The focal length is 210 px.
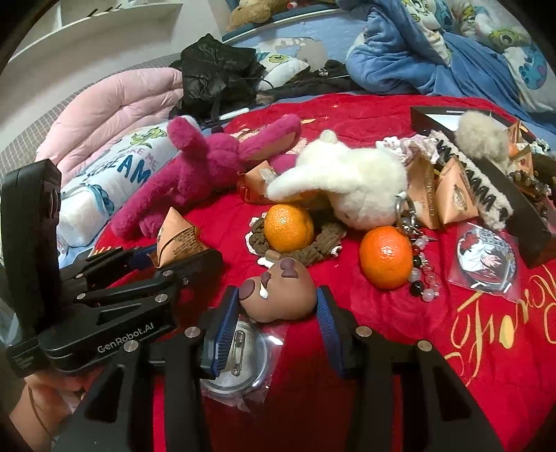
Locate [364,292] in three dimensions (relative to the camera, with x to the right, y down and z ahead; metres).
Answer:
(0.053, 0.034, 0.119)

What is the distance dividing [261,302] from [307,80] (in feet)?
3.230

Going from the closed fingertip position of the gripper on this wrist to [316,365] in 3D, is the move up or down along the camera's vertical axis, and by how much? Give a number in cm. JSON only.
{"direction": "down", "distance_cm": 3.2}

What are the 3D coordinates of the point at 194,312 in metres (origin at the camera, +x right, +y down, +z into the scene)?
(-0.062, 0.057, 0.144)

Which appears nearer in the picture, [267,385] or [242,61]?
[267,385]

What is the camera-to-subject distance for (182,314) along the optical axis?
0.145m

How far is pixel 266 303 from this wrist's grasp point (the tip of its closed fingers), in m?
0.028

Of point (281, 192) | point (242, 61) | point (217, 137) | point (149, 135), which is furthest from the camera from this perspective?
point (242, 61)

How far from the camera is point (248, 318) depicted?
0.125 m

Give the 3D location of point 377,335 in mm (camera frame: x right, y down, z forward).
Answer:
(39, 38, 69)

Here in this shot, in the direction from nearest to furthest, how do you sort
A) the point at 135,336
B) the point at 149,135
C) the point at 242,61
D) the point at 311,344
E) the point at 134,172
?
the point at 135,336, the point at 311,344, the point at 134,172, the point at 149,135, the point at 242,61

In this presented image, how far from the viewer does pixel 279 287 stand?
0.334ft

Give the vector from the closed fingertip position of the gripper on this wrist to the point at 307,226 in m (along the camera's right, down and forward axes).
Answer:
(0.020, -0.043, 0.016)

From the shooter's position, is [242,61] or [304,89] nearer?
[304,89]

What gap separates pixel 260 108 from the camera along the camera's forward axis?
0.775 metres

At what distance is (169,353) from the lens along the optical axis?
61 mm

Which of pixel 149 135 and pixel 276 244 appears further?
pixel 149 135

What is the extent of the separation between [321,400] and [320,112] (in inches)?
21.21

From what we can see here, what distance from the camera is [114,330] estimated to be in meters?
0.069

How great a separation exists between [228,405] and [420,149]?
0.193m

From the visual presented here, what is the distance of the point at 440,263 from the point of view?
0.114 meters

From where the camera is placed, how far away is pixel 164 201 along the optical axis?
22.0 centimetres

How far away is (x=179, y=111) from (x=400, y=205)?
0.952m

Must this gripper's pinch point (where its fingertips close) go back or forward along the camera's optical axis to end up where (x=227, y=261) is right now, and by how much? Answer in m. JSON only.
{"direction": "forward", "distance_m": 0.043}

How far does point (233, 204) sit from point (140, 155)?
413 millimetres

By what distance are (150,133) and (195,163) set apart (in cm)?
54.7

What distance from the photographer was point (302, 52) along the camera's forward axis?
0.872 metres
